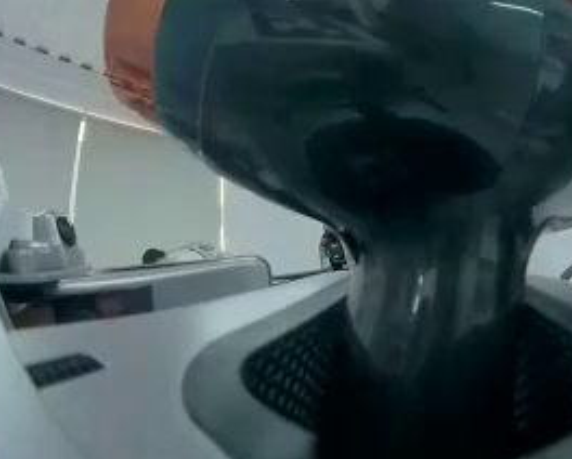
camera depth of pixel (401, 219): 6.8 cm
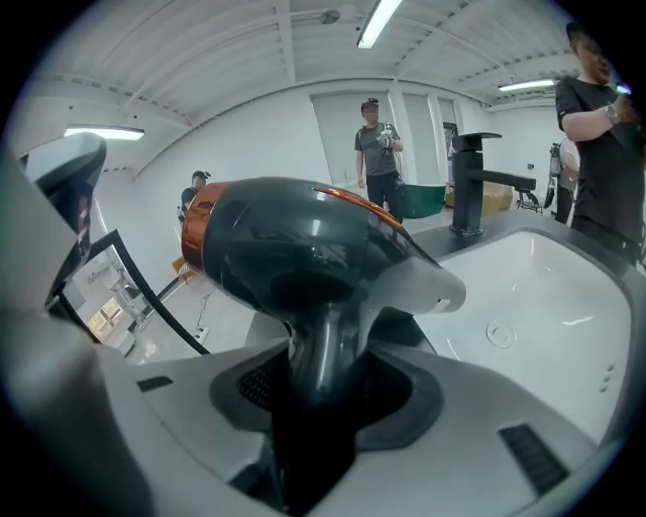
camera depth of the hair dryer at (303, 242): 6.3 cm
